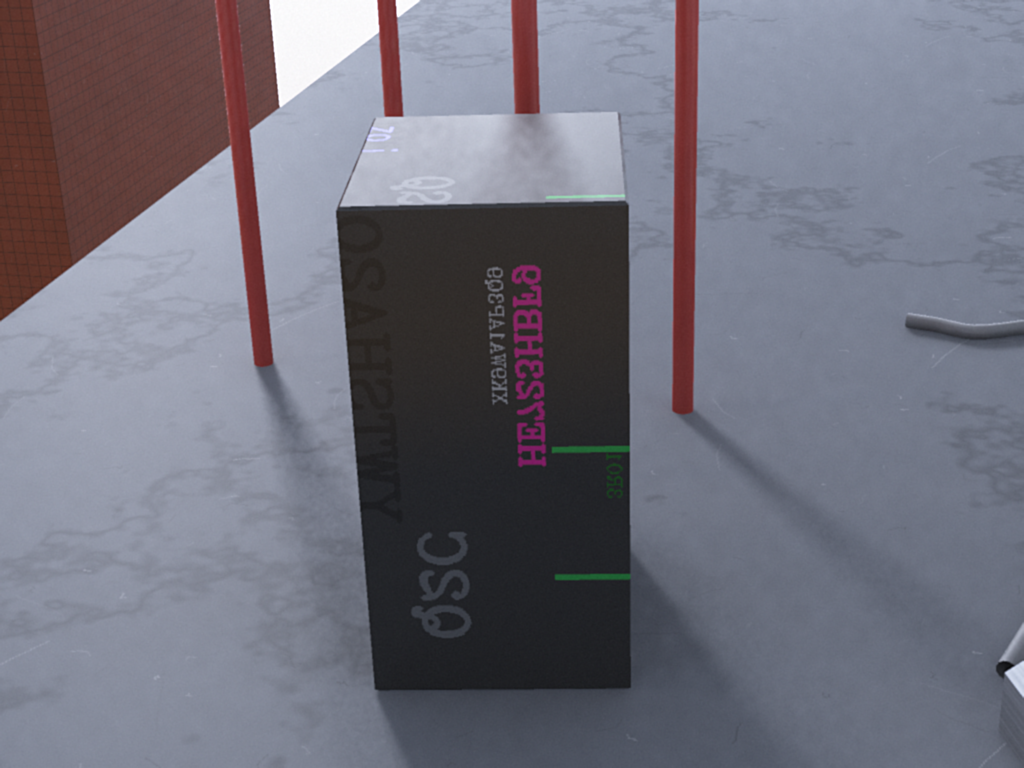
point (497, 698) depth value	407 millimetres
the box at (492, 398) depth value	376 millimetres
point (369, 199) depth value	363 millimetres
point (496, 425) depth value	379 millimetres
point (419, 450) depth value	383 millimetres
